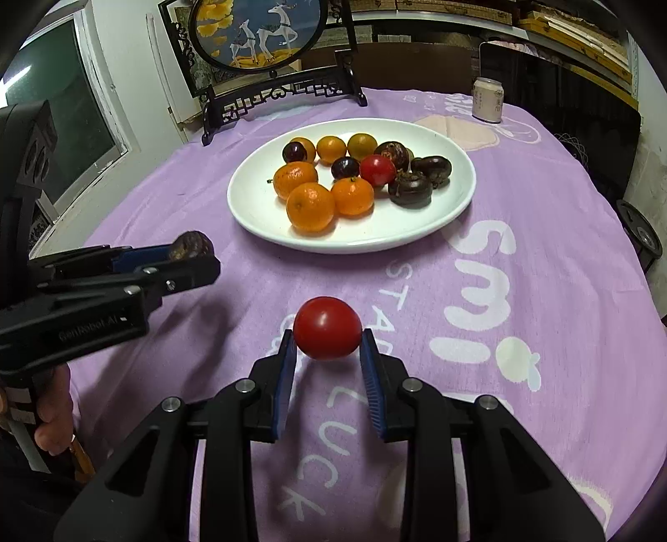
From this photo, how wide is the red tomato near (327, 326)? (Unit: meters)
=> Looks like 0.030 m.
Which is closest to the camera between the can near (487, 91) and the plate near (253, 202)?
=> That's the plate.
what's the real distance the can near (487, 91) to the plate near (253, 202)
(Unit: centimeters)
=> Somewhere around 47.0 cm.
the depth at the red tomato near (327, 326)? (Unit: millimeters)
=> Approximately 108 mm.
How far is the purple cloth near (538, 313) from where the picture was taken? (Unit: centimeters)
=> Somewhere near 14.1 cm.
